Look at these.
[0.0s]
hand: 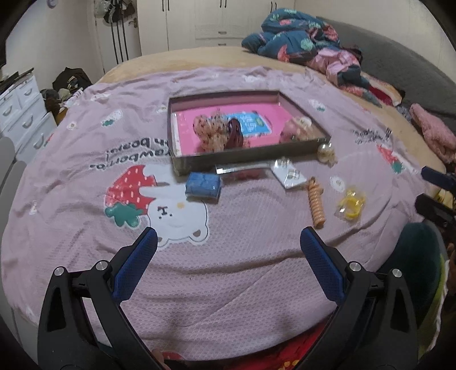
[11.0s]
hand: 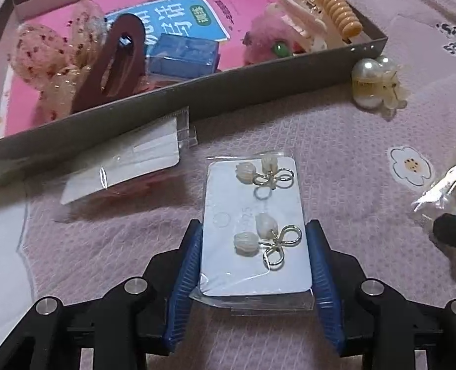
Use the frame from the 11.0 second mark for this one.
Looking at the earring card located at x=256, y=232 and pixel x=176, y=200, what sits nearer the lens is the earring card located at x=256, y=232.
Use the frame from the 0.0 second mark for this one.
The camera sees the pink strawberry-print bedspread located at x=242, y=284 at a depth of 165mm.
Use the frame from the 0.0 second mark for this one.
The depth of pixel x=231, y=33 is 1912mm.
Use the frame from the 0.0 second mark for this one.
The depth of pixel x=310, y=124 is 322mm.
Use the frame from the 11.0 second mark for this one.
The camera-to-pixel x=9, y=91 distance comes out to 194mm.
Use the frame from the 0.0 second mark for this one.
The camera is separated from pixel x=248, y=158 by 273mm.
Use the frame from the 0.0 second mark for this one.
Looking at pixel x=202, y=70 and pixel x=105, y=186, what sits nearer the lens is pixel x=105, y=186.
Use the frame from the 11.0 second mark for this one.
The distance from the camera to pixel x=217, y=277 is 108mm.
